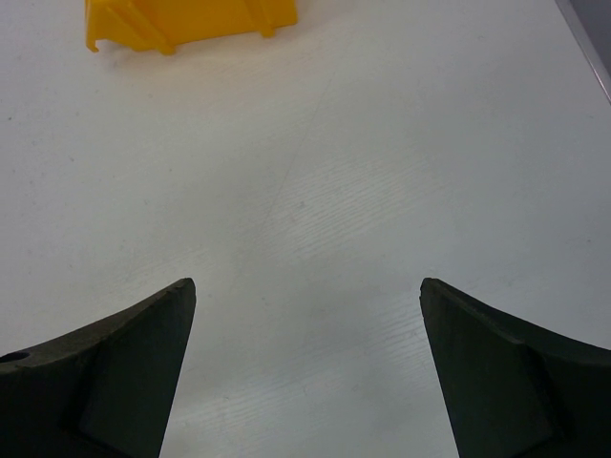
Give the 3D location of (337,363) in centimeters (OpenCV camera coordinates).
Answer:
(1.9, 9.8, 28.6)

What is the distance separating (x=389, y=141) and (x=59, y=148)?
28.3 cm

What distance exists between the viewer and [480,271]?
277 mm

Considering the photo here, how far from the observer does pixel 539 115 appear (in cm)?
27.8

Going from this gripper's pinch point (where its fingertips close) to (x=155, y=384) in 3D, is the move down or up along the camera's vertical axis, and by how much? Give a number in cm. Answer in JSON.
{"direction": "down", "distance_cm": 2.7}

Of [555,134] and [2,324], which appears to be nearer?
[555,134]

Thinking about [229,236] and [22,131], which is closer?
[229,236]

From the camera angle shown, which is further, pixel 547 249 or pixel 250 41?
pixel 250 41

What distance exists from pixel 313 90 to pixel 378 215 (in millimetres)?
113

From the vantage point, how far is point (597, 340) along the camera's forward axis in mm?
264

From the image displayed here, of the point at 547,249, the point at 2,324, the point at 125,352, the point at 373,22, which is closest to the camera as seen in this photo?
the point at 125,352

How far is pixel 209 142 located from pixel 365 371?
0.721 feet

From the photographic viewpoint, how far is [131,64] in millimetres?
321

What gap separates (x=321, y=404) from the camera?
0.286 m

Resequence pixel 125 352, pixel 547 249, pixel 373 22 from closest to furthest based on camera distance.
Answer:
1. pixel 125 352
2. pixel 547 249
3. pixel 373 22

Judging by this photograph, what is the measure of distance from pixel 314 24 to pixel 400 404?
30.5 centimetres

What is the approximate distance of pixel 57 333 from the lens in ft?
1.041

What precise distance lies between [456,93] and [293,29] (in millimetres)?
141

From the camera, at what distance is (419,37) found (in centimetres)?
29.1

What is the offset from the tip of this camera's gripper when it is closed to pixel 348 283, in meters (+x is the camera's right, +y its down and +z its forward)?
(0.029, 0.020, 0.140)

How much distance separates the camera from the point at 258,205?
30.1 cm

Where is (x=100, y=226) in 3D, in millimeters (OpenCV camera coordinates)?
(-181, -7, 317)

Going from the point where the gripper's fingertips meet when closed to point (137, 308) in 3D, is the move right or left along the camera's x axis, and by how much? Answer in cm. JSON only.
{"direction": "left", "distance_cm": 5.0}

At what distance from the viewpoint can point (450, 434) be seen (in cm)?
27.3

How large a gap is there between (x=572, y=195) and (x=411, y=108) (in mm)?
134

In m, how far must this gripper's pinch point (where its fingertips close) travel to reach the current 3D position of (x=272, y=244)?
0.152

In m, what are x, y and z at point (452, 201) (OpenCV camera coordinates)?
(0.106, -0.025, 0.283)
